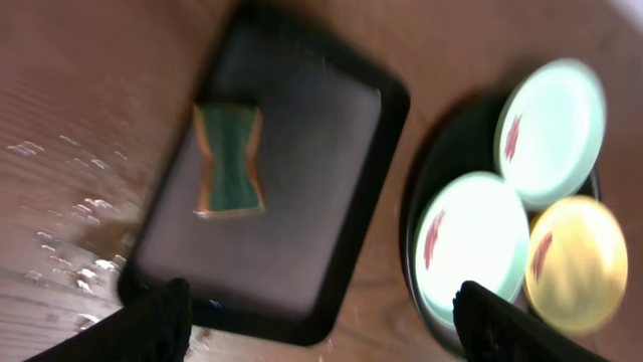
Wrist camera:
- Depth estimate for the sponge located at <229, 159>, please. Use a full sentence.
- The estimated depth of the sponge located at <229, 159> from the camera is 26.9 centimeters.
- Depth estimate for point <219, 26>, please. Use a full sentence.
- The estimated depth of point <219, 26> from the camera is 29.3 centimeters.
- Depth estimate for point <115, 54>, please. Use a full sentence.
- The estimated depth of point <115, 54> from the camera is 26.2 centimeters.
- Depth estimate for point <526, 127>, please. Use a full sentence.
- The estimated depth of point <526, 127> from the camera is 42.2 centimeters.
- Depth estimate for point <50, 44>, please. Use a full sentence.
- The estimated depth of point <50, 44> from the camera is 24.6 centimeters.
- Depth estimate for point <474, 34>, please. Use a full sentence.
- The estimated depth of point <474, 34> from the camera is 41.2 centimeters.
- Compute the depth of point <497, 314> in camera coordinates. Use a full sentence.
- From the viewpoint of this photo, point <497, 314> is 7.4 centimeters away.
